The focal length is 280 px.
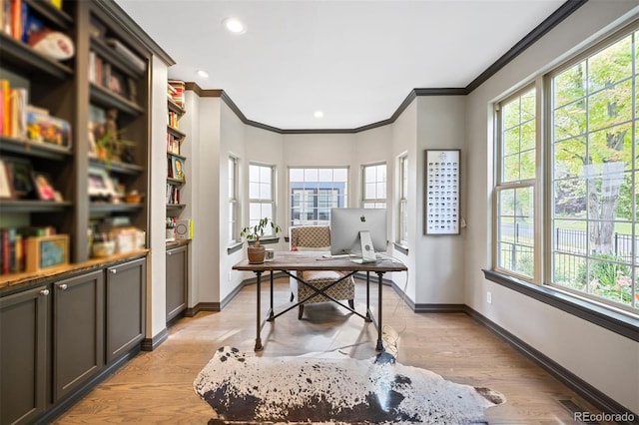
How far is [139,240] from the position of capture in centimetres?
44

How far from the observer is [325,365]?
2.18m

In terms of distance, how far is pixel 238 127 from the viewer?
406 centimetres

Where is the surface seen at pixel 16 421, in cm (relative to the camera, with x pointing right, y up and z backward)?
(-149, -103, -140)

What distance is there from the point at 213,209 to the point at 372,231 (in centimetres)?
192

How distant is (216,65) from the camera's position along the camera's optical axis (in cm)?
275

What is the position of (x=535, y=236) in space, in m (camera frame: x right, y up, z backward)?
(1.77, -0.20, -2.33)

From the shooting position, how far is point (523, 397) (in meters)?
1.84

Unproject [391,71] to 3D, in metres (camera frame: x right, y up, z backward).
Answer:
(0.73, 1.42, -2.87)

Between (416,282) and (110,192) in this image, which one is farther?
(416,282)

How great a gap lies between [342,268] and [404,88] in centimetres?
224

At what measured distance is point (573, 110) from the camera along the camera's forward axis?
80.9 inches

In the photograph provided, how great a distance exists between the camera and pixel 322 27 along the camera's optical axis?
85.5 inches

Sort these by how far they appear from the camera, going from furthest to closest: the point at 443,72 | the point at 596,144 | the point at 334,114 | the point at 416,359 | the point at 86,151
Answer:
the point at 334,114, the point at 443,72, the point at 416,359, the point at 596,144, the point at 86,151

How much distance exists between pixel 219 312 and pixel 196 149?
192cm

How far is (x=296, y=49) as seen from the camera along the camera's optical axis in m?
2.46

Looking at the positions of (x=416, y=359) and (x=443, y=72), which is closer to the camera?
(x=416, y=359)

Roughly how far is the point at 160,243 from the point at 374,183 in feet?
11.1

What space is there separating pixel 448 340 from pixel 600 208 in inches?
62.1

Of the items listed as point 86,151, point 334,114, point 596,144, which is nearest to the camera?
point 86,151

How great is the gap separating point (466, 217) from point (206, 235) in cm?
304

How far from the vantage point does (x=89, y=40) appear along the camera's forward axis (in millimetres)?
347

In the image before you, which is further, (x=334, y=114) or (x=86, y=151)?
(x=334, y=114)
